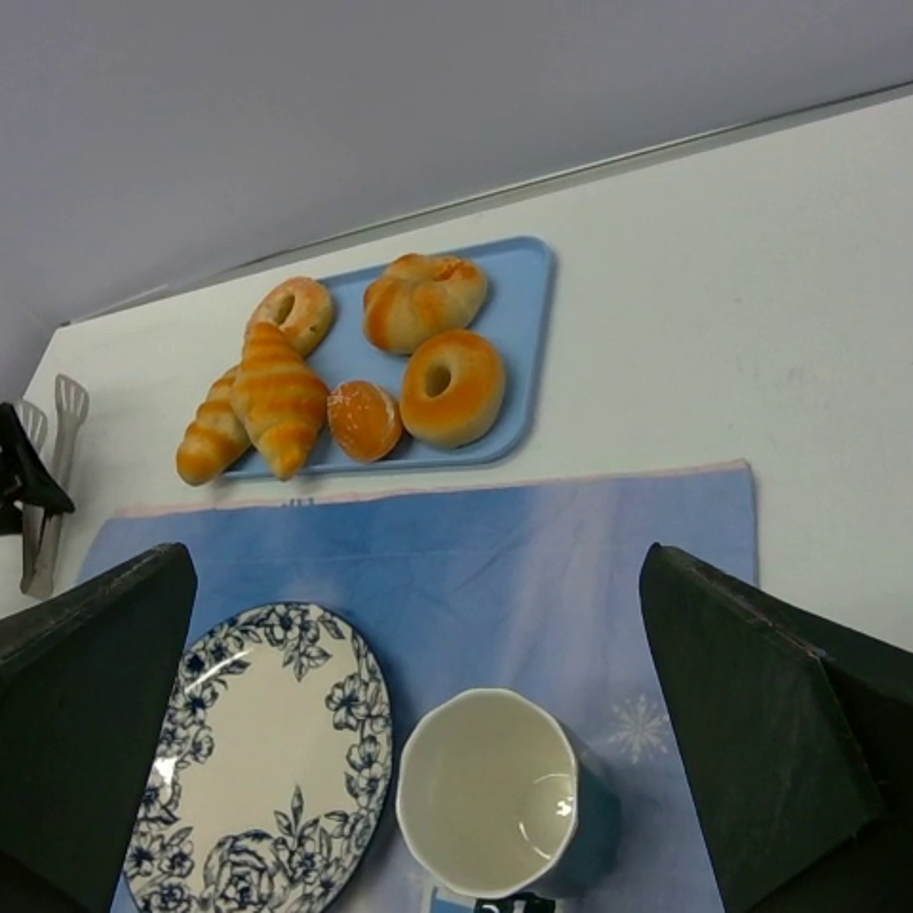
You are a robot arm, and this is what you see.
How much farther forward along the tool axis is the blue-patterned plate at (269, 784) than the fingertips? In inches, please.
2.8 inches
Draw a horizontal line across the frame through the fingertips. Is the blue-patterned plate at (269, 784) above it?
no
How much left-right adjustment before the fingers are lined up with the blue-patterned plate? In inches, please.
left by 3.6 inches
